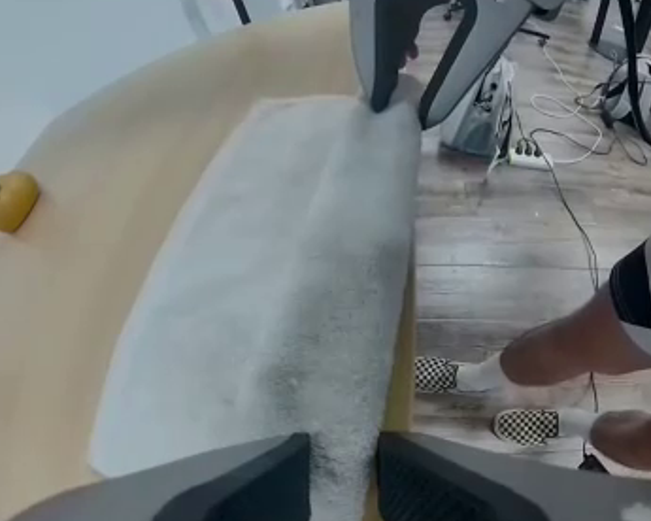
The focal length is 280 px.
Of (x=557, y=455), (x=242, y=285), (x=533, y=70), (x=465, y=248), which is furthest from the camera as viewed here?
(x=533, y=70)

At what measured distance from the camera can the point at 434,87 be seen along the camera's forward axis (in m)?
0.16

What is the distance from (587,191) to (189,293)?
134.5cm

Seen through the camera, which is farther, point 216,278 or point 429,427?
point 429,427

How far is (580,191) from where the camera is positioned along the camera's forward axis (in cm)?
87.7

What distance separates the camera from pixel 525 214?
35.33 inches

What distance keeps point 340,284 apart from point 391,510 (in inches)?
3.96

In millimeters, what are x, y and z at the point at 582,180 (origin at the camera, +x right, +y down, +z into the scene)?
(1017, -354, 896)

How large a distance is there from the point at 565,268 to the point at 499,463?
1026mm

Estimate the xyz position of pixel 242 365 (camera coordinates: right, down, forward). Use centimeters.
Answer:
(-4.2, 5.1, 13.2)

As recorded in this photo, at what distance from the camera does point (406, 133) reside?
17.3cm

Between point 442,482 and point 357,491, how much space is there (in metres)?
0.05

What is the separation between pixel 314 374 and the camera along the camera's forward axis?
11.9 centimetres

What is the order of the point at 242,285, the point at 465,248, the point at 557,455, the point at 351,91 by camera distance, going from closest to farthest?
the point at 242,285, the point at 351,91, the point at 557,455, the point at 465,248

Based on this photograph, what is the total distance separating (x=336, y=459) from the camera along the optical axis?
10.1cm

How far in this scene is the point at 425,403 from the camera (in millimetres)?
720

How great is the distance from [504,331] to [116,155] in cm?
96.6

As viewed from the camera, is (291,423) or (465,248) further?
(465,248)

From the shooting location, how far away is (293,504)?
0.08 m

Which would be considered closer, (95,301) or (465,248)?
(95,301)

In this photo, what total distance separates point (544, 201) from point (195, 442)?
1218 millimetres

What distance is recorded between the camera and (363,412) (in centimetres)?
10.9

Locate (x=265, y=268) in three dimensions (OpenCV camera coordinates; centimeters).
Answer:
(-3.2, 0.4, 15.2)
